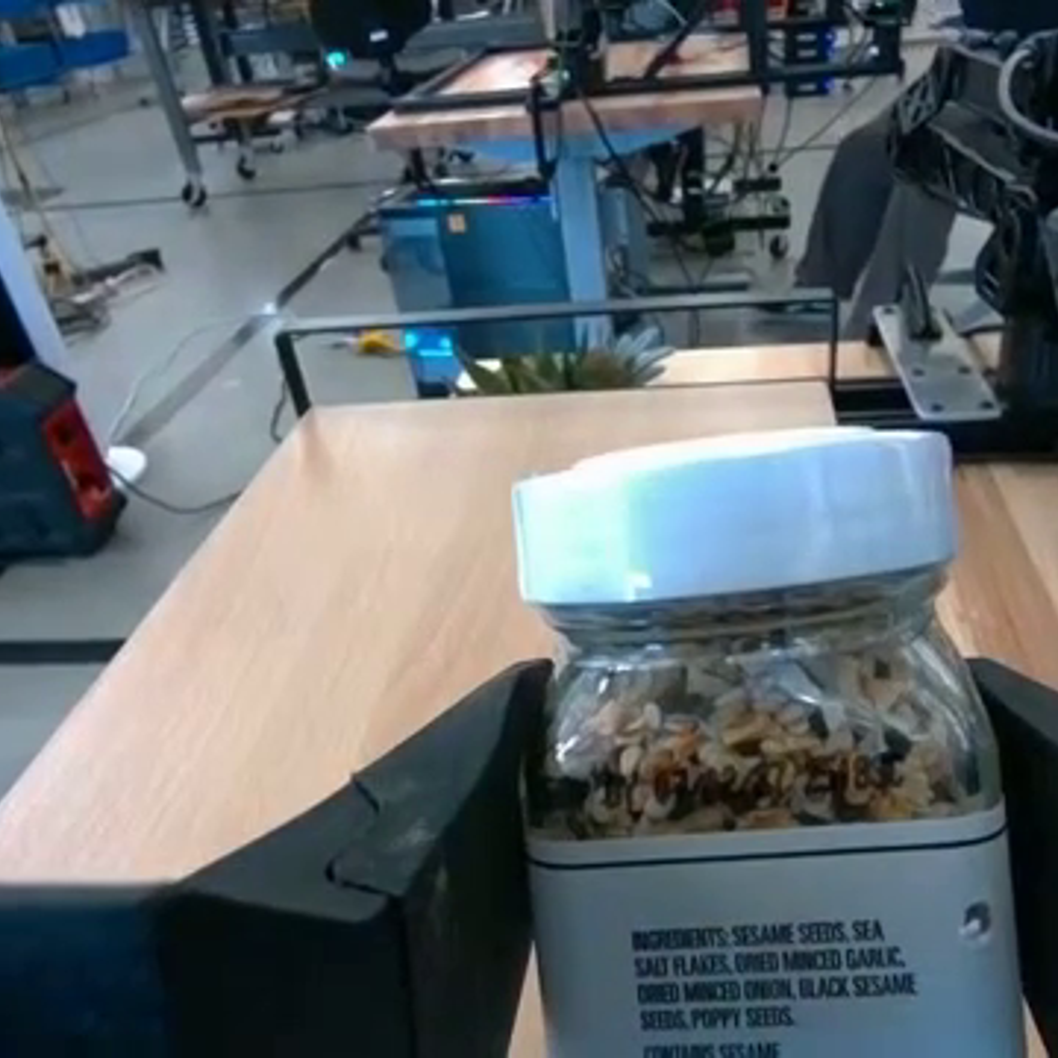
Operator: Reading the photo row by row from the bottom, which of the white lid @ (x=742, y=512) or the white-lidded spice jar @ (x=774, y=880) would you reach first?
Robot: The white-lidded spice jar
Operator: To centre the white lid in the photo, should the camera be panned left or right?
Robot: Right
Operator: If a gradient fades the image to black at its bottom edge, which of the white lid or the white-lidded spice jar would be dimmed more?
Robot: The white-lidded spice jar
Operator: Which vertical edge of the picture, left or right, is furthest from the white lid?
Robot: Left
